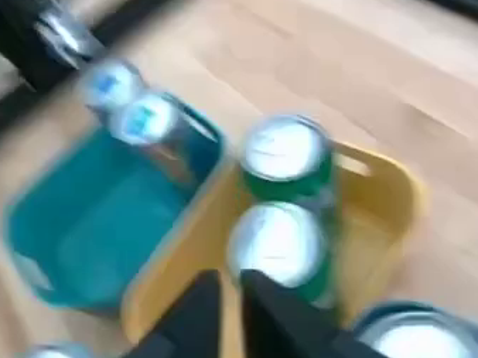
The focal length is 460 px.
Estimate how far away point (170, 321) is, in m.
0.076
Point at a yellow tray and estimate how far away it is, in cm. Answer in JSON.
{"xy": [379, 187], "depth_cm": 34.3}
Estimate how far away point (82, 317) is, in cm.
43.0
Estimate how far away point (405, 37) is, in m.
0.459
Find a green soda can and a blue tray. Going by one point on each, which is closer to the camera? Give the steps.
Green soda can: at (286, 159), depth ~ 28.5 cm
Blue tray: at (91, 220), depth ~ 48.1 cm
Comparison: 28.5 < 48.1
Answer: green soda can
